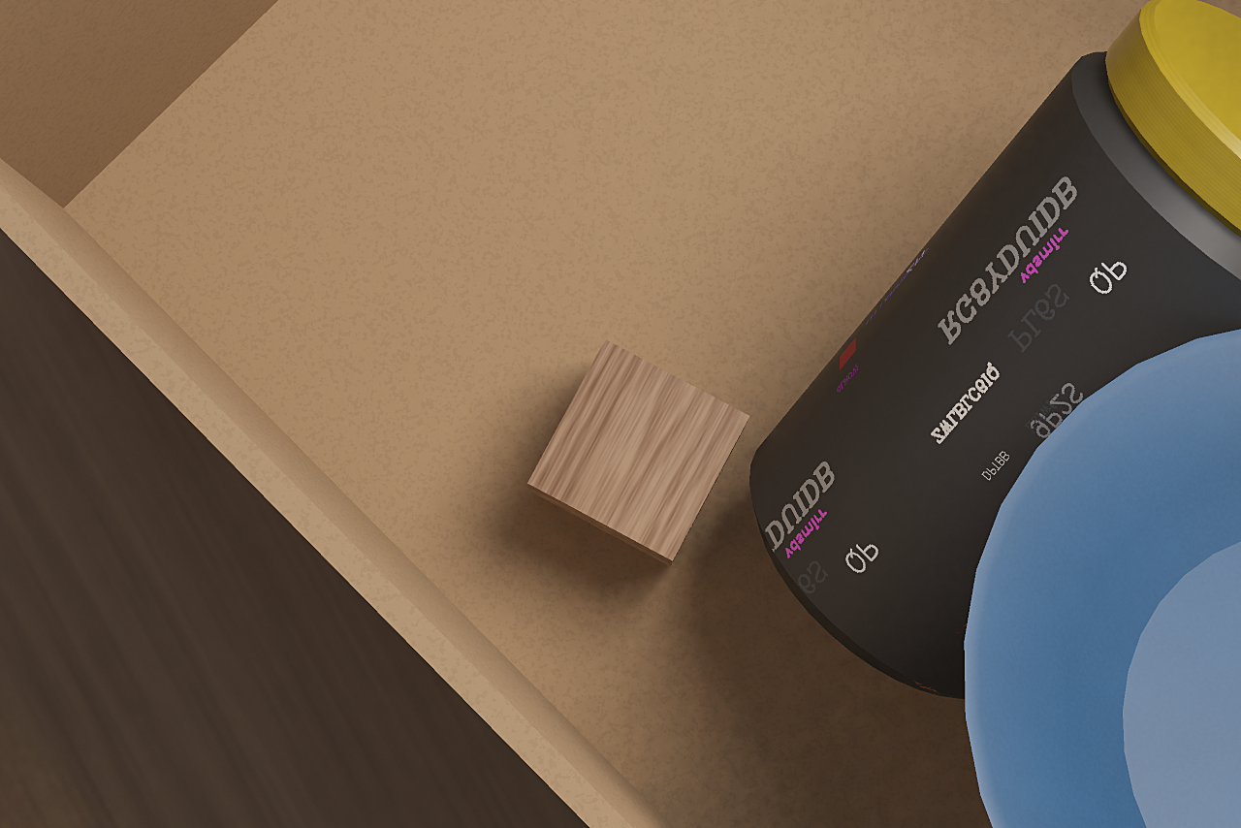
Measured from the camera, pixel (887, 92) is 68.1 cm away.
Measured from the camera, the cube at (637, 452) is 63.6 cm away.
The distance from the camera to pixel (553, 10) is 68.3 cm.
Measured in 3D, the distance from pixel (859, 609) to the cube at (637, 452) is 6.9 cm.
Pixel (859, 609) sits 59.8 cm from the camera.
